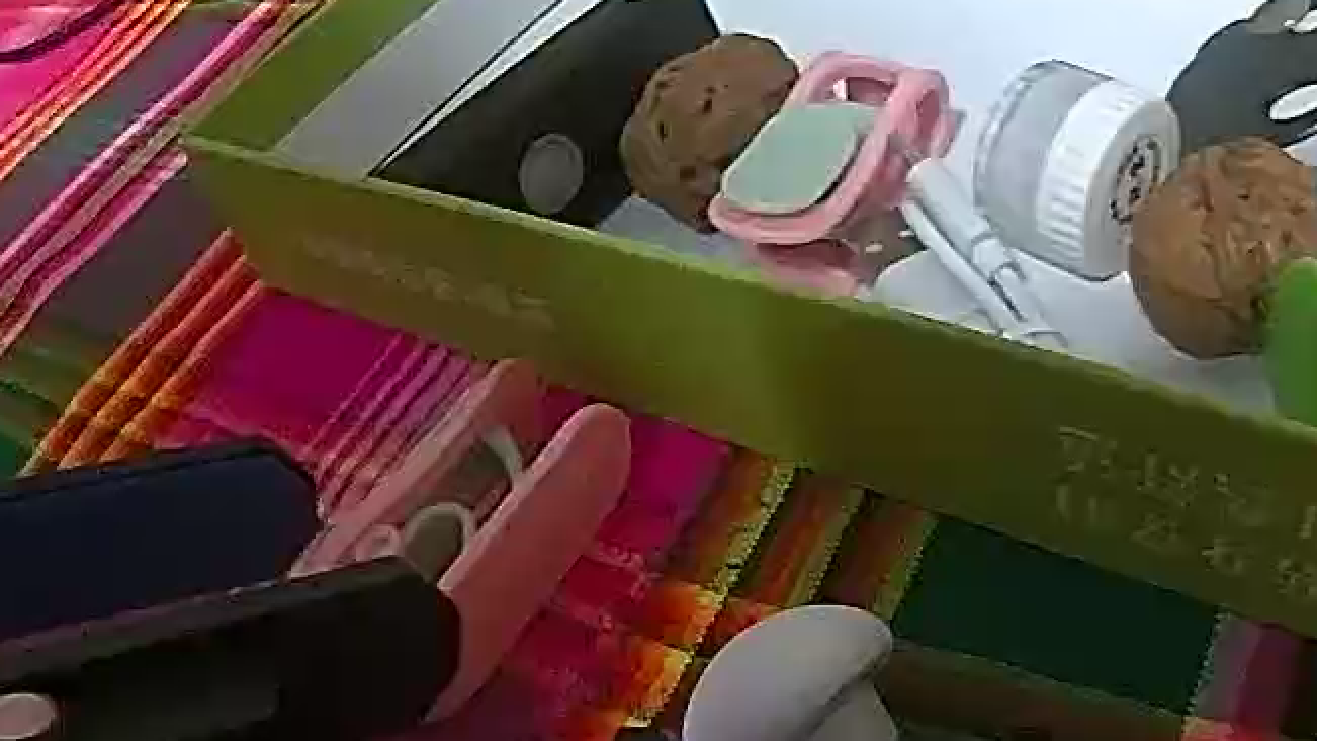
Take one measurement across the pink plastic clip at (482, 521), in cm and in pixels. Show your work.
Real size ~ 2.6 cm
Edge pixels: (411, 451), (552, 591)
Size in pixels = sqrt((552 - 411)**2 + (591 - 451)**2) = 199 px
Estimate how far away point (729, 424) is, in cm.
16.2
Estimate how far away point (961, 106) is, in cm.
20.7
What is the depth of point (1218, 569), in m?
0.13
